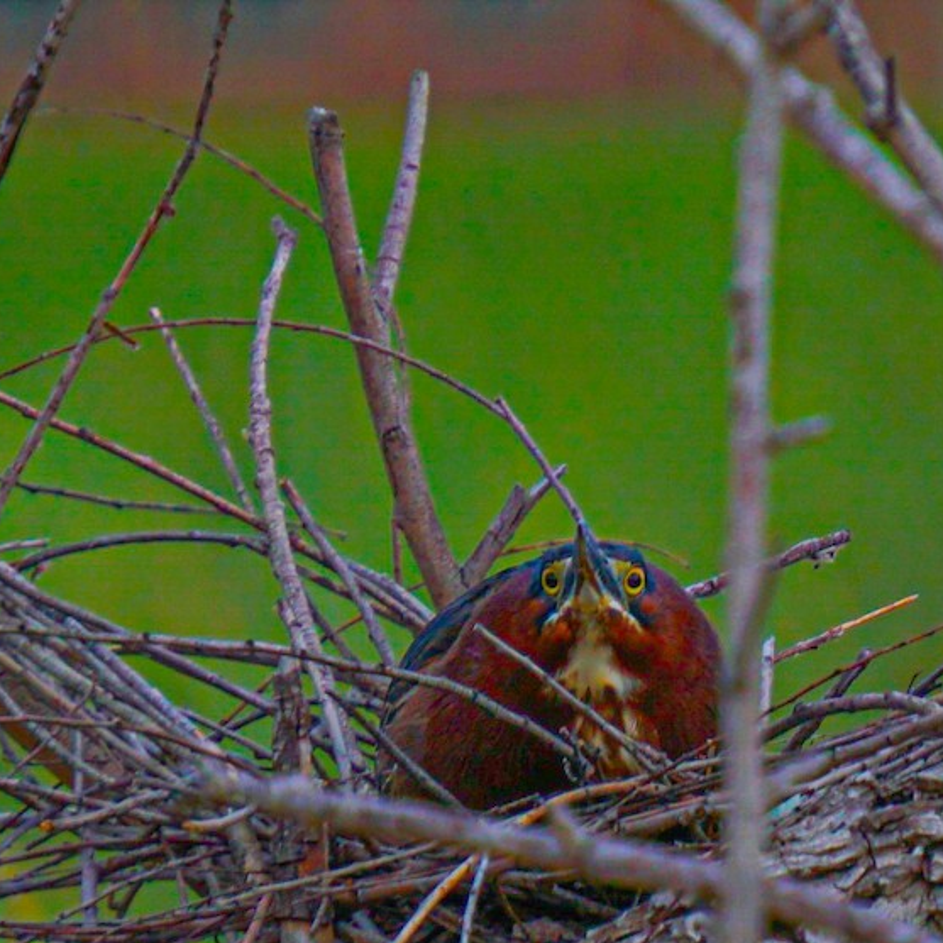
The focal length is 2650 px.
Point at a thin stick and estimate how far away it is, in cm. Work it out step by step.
Position in the image: (278, 510)
Opposite edges: (273, 217), (342, 777)
Span in pixels = sqrt((342 - 273)**2 + (777 - 217)**2) = 564 px
Actual span ~ 18.3 cm
Depth = focal length * actual span / span in pixels = 2650 * 18.3 / 564 = 86.0 cm
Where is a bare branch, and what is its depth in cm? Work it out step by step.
Position in the image: (380, 364)
Opposite edges: (310, 112), (441, 603)
Span in pixels = sqrt((441 - 310)**2 + (603 - 112)**2) = 508 px
Actual span ~ 20.3 cm
Depth = focal length * actual span / span in pixels = 2650 * 20.3 / 508 = 105.9 cm
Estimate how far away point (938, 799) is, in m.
0.798
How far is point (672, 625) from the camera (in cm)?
98.8
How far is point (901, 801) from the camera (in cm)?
80.3
